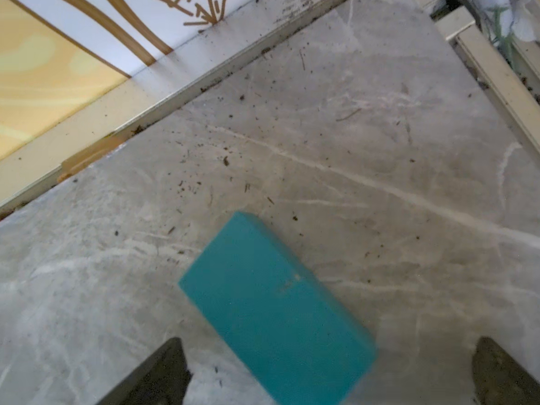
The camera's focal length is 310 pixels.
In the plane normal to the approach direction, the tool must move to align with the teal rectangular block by 4 millimeters to the left and 6 millimeters up.
